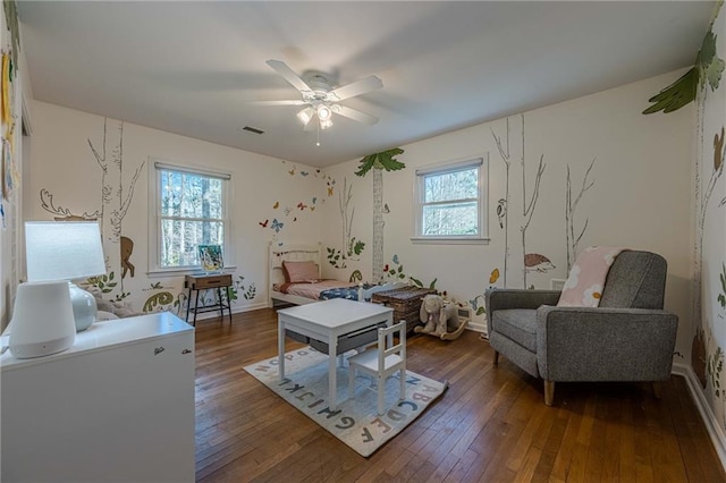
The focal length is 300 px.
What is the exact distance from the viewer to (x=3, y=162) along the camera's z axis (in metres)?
1.32

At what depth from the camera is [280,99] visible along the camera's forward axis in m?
2.77

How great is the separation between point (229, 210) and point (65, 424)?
11.4 feet

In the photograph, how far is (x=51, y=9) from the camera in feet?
5.61

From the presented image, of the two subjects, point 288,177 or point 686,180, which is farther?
point 288,177

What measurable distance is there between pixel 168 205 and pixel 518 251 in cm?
416

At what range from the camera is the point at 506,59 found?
2.15 metres

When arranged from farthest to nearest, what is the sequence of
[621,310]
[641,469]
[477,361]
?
[477,361], [621,310], [641,469]

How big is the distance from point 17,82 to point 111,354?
6.57 ft

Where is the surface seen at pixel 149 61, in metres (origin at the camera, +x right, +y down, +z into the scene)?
(-1.58, -1.32, 2.19)

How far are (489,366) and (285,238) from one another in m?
3.46

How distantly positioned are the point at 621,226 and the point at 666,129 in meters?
0.81

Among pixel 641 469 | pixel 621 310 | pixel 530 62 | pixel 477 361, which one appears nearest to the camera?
pixel 641 469

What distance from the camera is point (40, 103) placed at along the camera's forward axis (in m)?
2.84

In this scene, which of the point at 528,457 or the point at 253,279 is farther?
the point at 253,279

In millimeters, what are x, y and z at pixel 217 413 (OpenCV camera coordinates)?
(-893, 1052, 1823)

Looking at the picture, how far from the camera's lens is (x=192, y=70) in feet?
7.56

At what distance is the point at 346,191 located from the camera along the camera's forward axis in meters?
4.93

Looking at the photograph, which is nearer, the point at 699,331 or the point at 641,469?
the point at 641,469

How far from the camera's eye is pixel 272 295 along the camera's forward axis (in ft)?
14.9

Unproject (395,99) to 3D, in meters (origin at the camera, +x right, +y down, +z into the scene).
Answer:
(0.30, -1.31, 2.75)

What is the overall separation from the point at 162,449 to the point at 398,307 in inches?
94.5

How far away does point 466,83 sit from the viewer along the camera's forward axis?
97.3 inches
